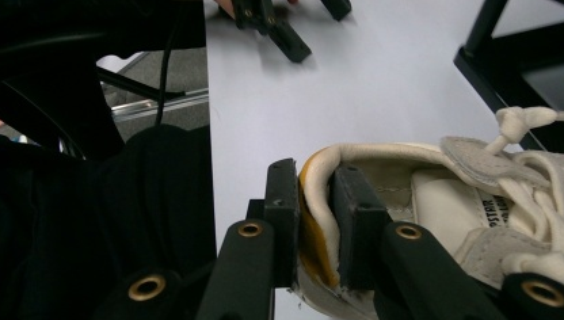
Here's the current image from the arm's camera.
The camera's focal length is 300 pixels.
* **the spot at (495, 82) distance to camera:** 235 millimetres
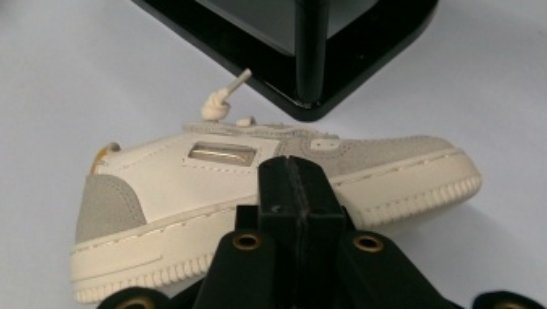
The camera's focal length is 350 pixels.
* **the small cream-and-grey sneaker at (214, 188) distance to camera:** 109 millimetres
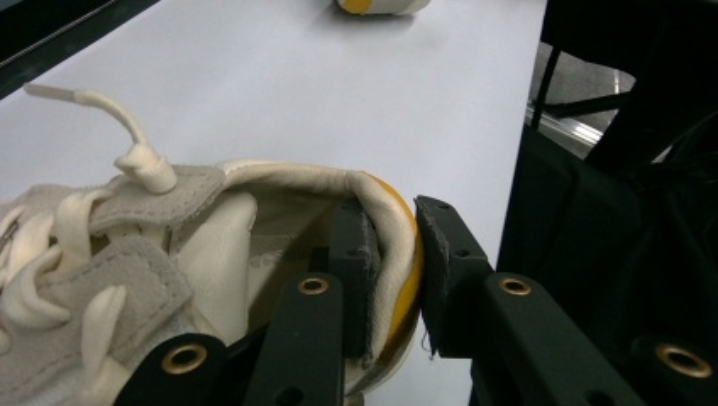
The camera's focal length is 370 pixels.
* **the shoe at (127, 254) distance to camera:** 82 millimetres
